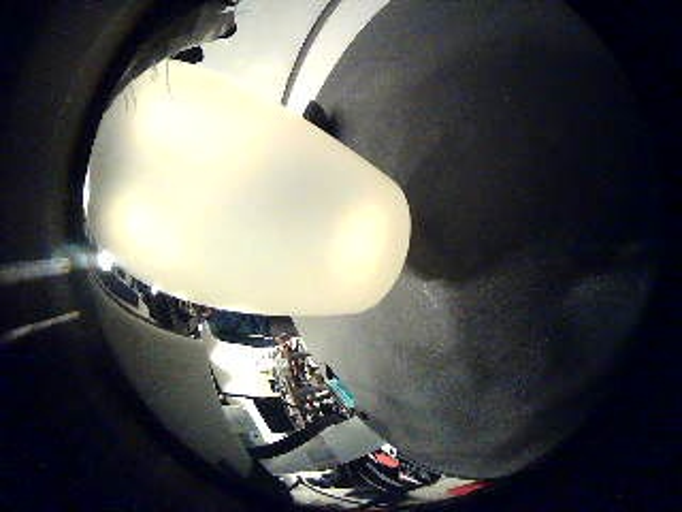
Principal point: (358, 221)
- From this vantage point, how far off is the surface at <365, 321>?
- That's 13.6 cm.
- Of the surface at <271, 86> and the surface at <450, 188>, which lies nearer to the camera?
- The surface at <450, 188> is nearer.
- Estimate the camera's range to the surface at <286, 92>.
- About 58.6 cm.
- i need the depth for the surface at <476, 342>
- About 6.1 cm.
- I'm checking: the surface at <474, 197> further than 9.9 cm from the camera? Reply YES or NO.
- NO
- Next, the distance between the surface at <286, 92> and the surface at <474, 197>.
- Approximately 89.2 cm.
- For this image, determine the depth of the surface at <444, 323>.
- Maybe 7.9 cm.
- What is the true 3D distance from the surface at <450, 188> to the surface at <444, 323>?
- roughly 7.9 cm
